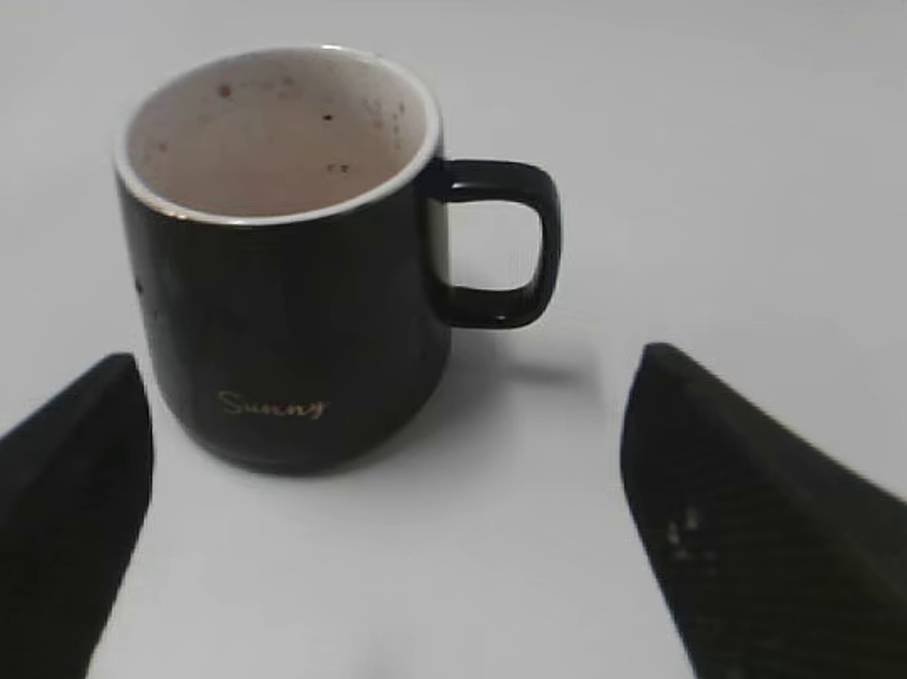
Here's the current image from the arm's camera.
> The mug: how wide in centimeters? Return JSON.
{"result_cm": 9.8}
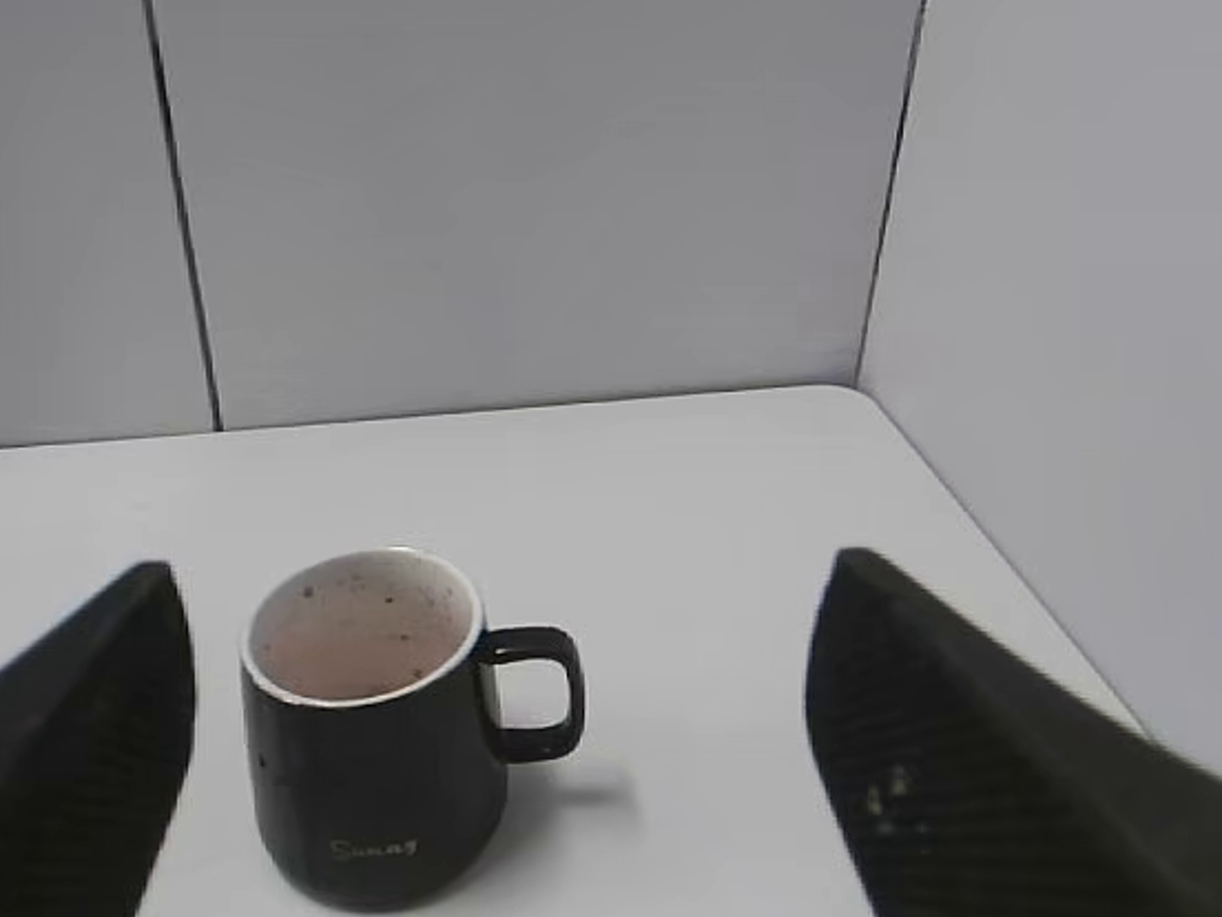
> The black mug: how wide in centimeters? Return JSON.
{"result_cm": 11.0}
